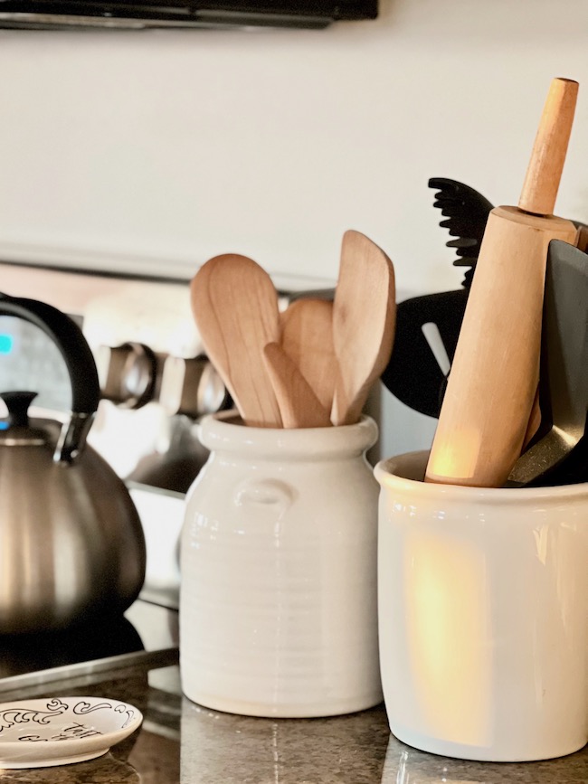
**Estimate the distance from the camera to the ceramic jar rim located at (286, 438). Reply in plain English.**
It's about 45 in away.

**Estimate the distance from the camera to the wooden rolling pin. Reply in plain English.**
It's about 41 in away.

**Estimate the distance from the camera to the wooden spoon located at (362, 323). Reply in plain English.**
It's about 45 in away.

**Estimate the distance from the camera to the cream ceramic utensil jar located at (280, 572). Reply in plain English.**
It's about 45 in away.

